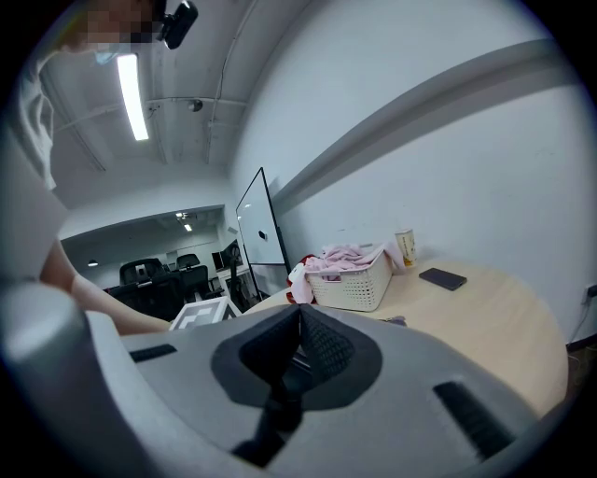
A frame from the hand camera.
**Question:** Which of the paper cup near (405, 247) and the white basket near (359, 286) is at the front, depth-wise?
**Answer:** The white basket.

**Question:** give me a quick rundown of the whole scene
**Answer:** It's a wide fisheye view of an indoor room with pale walls, with a gray gripper filling the foreground. A light wood table holds a basket of pink cloth, a cup and a flat dark object. A person stands at the left, and there are dark chairs and a screen or board on a stand in the background.

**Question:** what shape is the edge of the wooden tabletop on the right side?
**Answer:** The tabletop edge is rounded.

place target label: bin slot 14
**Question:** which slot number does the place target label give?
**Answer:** The label gives slot 14.

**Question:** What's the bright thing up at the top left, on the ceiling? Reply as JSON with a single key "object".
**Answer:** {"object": "ceiling light"}

